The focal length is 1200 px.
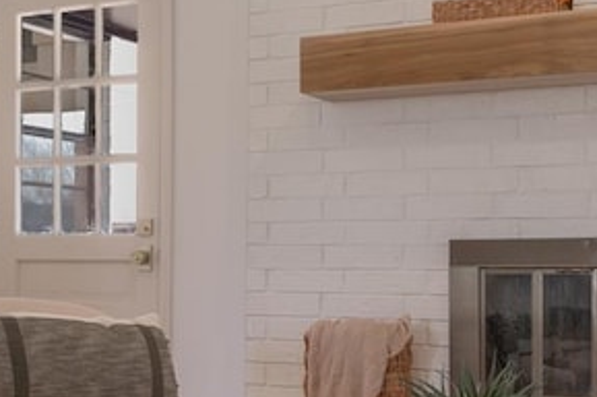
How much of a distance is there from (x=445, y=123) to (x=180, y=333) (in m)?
1.25

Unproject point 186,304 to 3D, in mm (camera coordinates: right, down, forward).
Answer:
(-410, 391, 4382)

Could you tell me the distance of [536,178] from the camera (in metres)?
3.82

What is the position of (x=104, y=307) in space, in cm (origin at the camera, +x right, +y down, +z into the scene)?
(-74, 41, 456)

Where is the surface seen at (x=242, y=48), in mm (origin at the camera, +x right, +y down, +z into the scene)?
(-202, -539, 4355)

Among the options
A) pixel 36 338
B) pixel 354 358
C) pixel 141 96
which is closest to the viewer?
pixel 36 338

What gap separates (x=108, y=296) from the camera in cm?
455

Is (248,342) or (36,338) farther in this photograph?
(248,342)

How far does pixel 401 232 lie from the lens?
157 inches

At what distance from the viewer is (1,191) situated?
4.83 meters

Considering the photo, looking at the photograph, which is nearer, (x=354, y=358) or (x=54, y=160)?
(x=354, y=358)

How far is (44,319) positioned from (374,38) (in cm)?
160

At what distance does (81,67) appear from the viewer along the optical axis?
4.73 m

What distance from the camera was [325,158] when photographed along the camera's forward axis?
4134mm

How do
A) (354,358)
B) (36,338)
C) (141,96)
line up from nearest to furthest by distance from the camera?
(36,338) → (354,358) → (141,96)

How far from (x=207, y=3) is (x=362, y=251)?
1119 mm

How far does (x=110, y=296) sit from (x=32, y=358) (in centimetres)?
198

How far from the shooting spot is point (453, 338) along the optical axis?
386cm

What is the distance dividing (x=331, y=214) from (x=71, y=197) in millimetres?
1169

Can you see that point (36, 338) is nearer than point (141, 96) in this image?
Yes

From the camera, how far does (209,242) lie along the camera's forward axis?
436cm

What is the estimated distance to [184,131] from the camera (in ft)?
14.6

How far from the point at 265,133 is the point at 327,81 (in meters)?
0.44
